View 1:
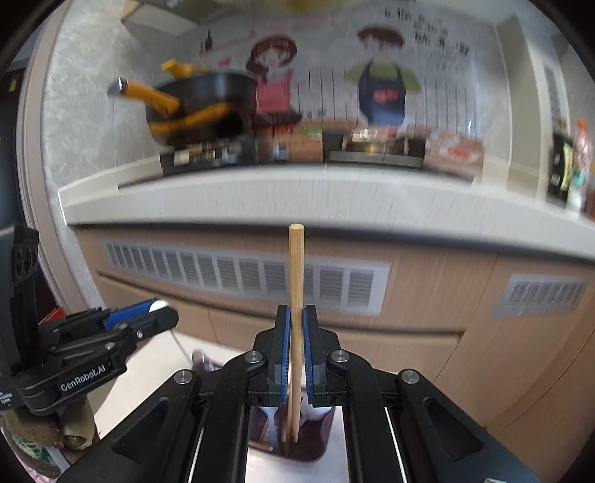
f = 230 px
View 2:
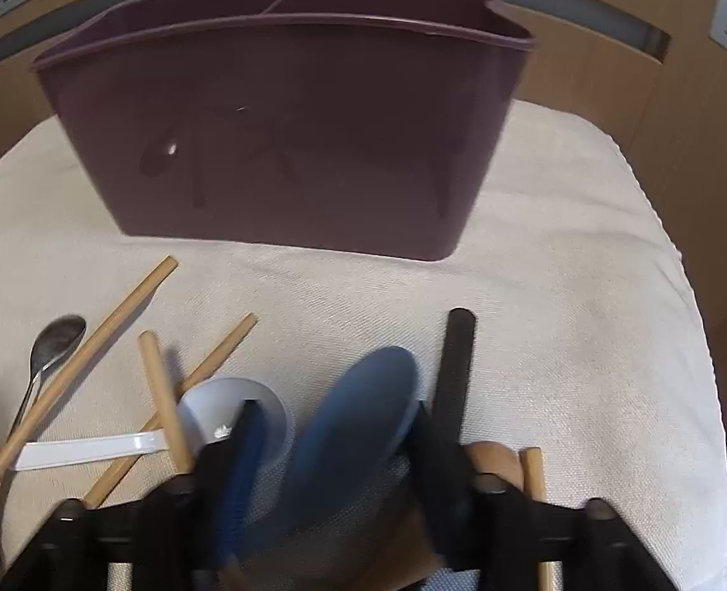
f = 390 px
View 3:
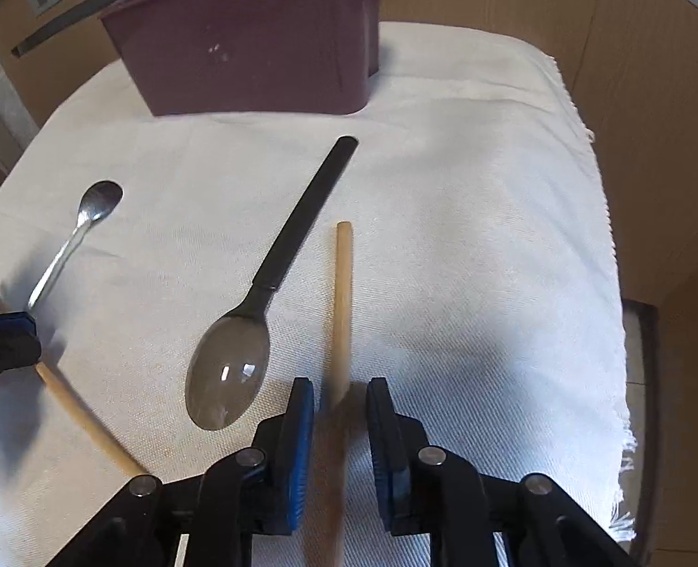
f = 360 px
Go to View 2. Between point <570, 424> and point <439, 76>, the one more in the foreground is point <439, 76>.
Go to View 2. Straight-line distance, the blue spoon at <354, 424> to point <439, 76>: 106 mm.
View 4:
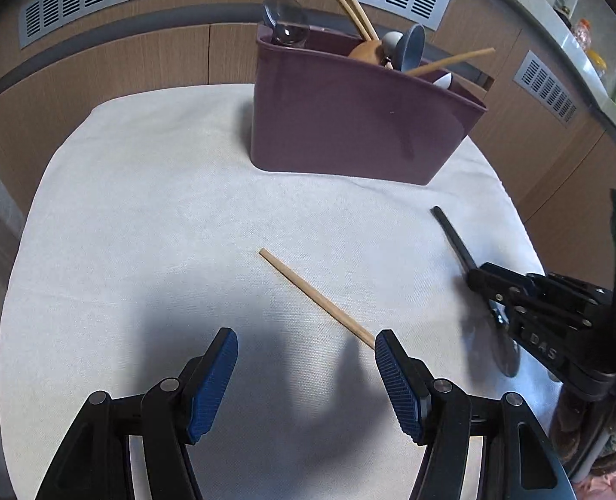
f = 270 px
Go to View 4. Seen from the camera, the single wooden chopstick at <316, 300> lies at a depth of 153 mm.
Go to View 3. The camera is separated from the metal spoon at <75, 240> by 175 mm.
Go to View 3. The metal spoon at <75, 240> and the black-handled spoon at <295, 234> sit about 148 mm from each other.
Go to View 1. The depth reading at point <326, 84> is 611 mm.
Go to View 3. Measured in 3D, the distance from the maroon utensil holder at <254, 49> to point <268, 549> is 243 mm.
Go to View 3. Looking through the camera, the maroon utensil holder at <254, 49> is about 170 mm away.
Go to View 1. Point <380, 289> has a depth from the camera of 275 mm.
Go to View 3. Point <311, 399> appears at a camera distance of 107 mm.
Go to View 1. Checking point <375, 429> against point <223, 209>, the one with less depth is point <375, 429>.
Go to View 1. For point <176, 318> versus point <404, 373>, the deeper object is point <176, 318>.
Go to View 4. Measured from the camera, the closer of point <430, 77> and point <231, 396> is point <231, 396>.
